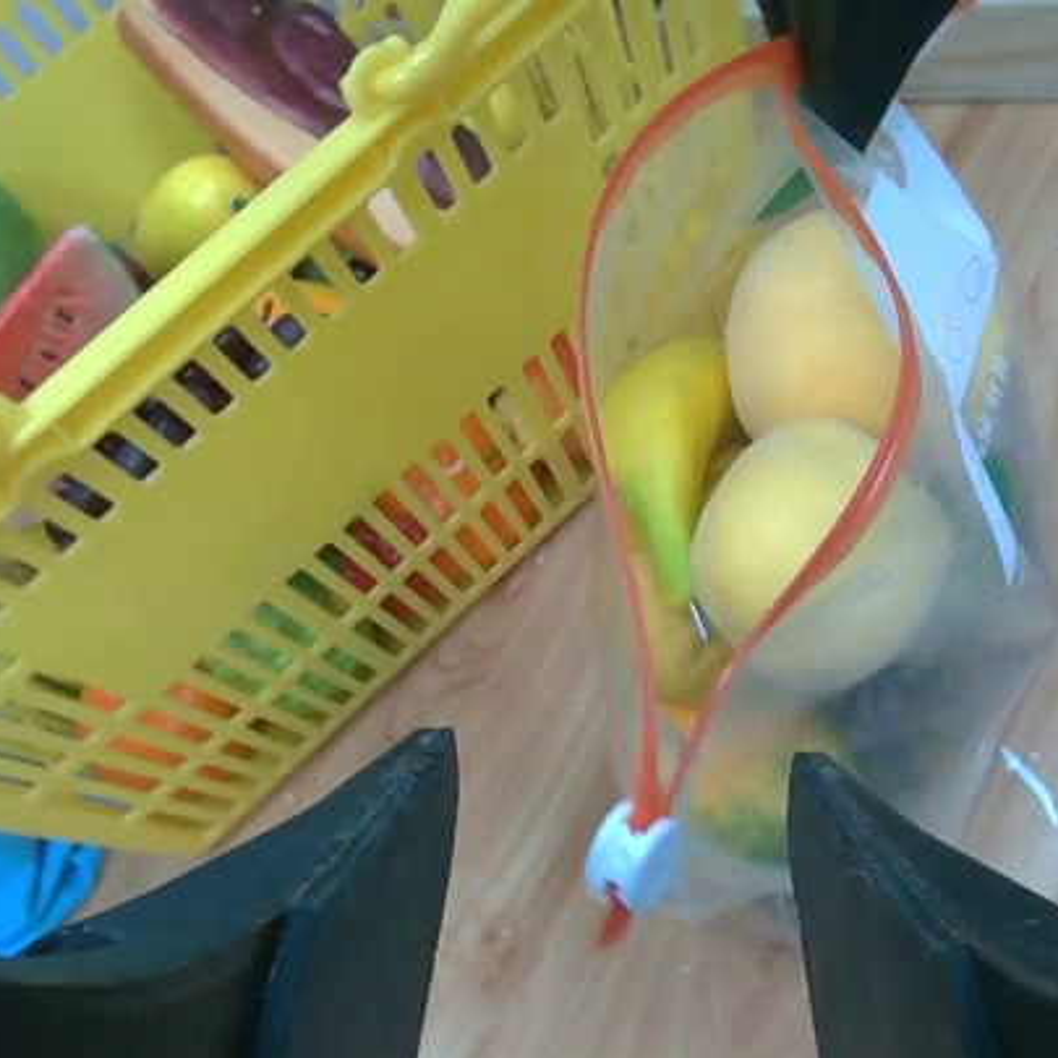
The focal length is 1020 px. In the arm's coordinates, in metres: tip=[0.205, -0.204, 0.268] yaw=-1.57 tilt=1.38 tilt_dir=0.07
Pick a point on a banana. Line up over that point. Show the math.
Banana: at (667, 411)
Where the gripper would land: (868, 1015)
Offset right in the picture ≈ -0.012 m
Offset up in the picture ≈ 0.119 m
Picture right, in the arm's axes = (cos(yaw), sin(yaw)) = (cos(-1.57), sin(-1.57)) = (0.001, -1.000)
Picture up, in the arm's axes = (-sin(yaw), cos(yaw)) = (1.000, 0.001)
Move = offset right · picture right + offset up · picture up = -0.012 · (0.001, -1.000) + 0.119 · (1.000, 0.001) = (0.119, 0.012) m
Target = tip + move = (0.205, -0.204) + (0.119, 0.012) = (0.324, -0.192) m
Distance to move = √(0.119² + 0.012²) = 0.120 m
Lined up before the move (within 0.02 m)? 0.120 ≥ 0.02, so no
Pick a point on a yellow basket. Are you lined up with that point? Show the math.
Yellow basket: at (111, 690)
Where the gripper would land: (868, 1015)
Offset right in the picture ≈ -0.239 m
Offset up in the picture ≈ 0.097 m
Picture right, in the arm's axes = (cos(yaw), sin(yaw)) = (cos(-1.57), sin(-1.57)) = (0.001, -1.000)
Picture up, in the arm's axes = (-sin(yaw), cos(yaw)) = (1.000, 0.001)
Move = offset right · picture right + offset up · picture up = -0.239 · (0.001, -1.000) + 0.097 · (1.000, 0.001) = (0.097, 0.239) m
Target = tip + move = (0.205, -0.204) + (0.097, 0.239) = (0.302, 0.035) m
Distance to move = √(0.097² + 0.239²) = 0.258 m
Lined up (within 0.02 m)? 0.258 ≥ 0.02, so no
